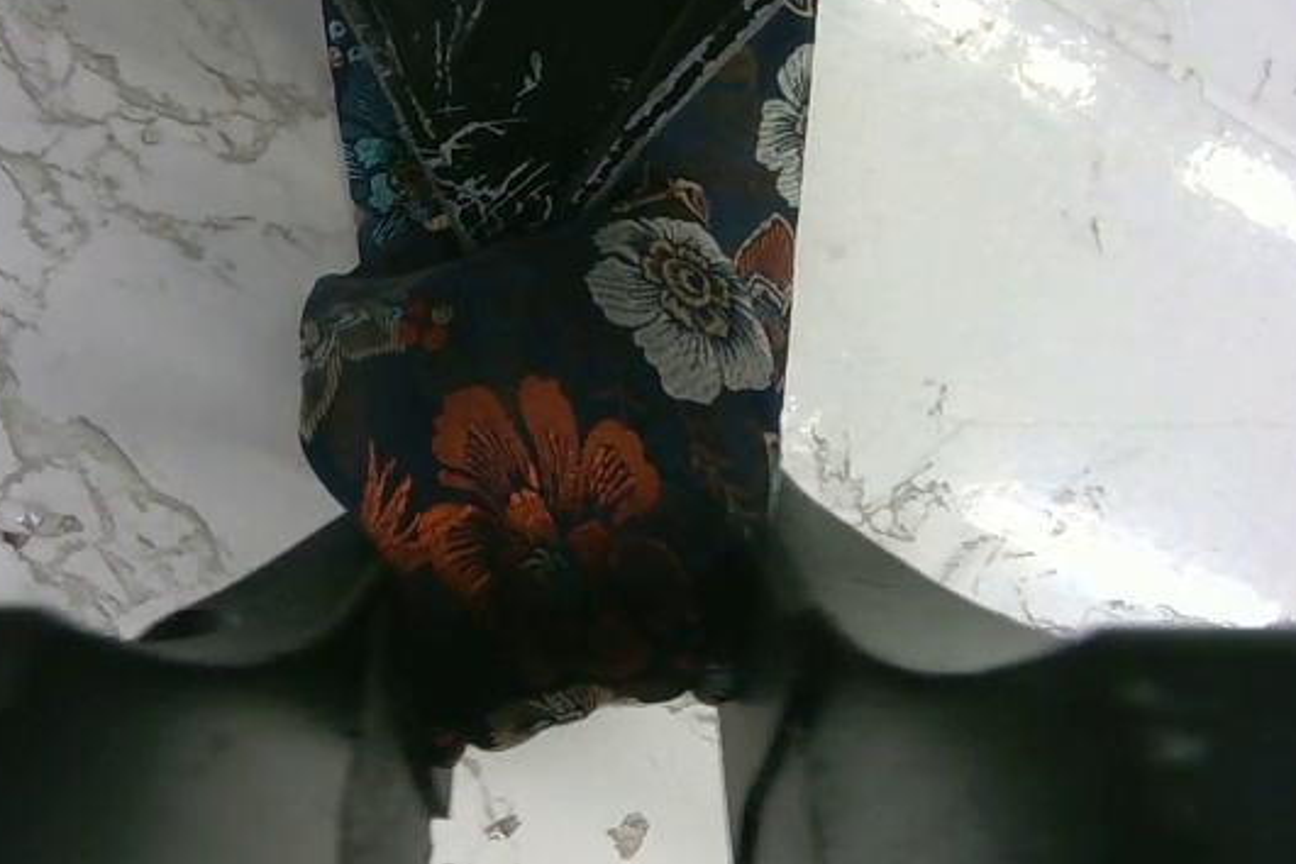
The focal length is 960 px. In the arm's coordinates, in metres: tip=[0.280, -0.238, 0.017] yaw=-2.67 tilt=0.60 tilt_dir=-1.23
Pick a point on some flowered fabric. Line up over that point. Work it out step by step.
Flowered fabric: at (543, 408)
Where the gripper would land: (591, 440)
Error right in the image ≈ -0.008 m
Error up in the image ≈ 0.023 m
Image right, in the arm's axes = (cos(yaw), sin(yaw)) = (cos(-2.67), sin(-2.67)) = (-0.891, -0.454)
Image up, in the arm's axes = (-sin(yaw), cos(yaw)) = (0.454, -0.891)
Move = error right × image right + error up × image up = -0.008 × (-0.891, -0.454) + 0.023 × (0.454, -0.891) = (0.018, -0.017) m
New position = tip + move = (0.280, -0.238) + (0.018, -0.017) = (0.298, -0.255) m
Distance to move = √(0.018² + (-0.017)²) = 0.025 m
Lined up before the move (within 0.02 m)? 0.025 ≥ 0.02, so no
